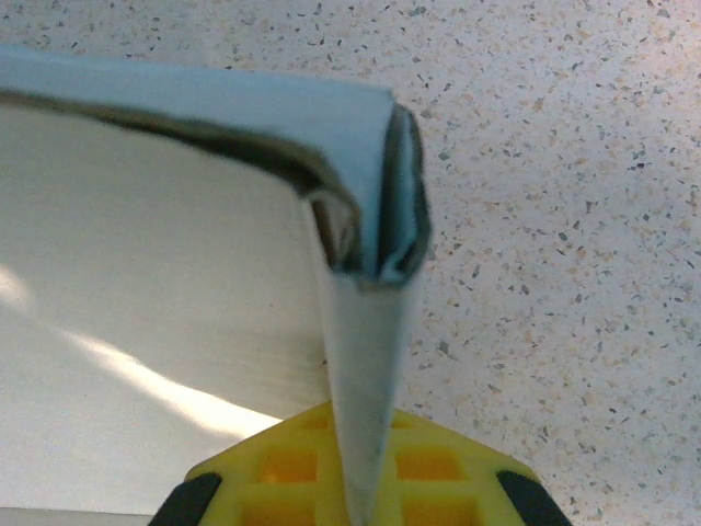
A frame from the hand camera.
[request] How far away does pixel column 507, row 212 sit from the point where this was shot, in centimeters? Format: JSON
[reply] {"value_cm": 15.2}
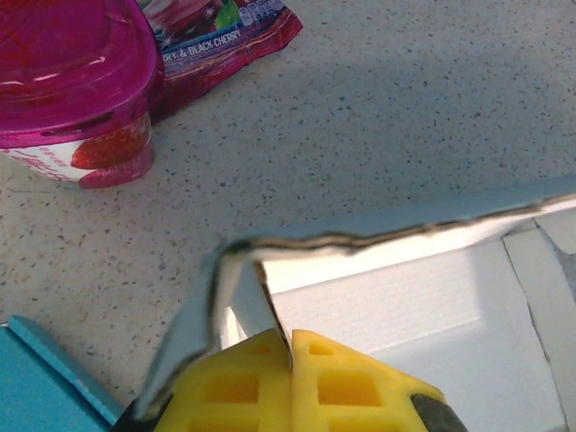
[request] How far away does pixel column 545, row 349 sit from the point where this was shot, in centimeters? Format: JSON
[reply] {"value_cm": 23.6}
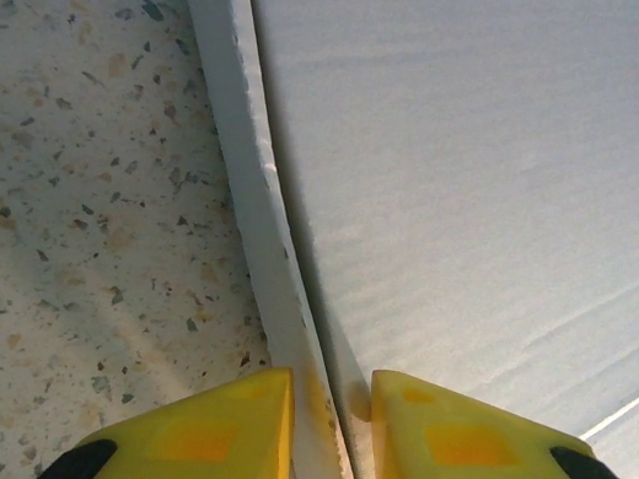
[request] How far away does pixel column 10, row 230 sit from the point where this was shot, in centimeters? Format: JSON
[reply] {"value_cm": 8.9}
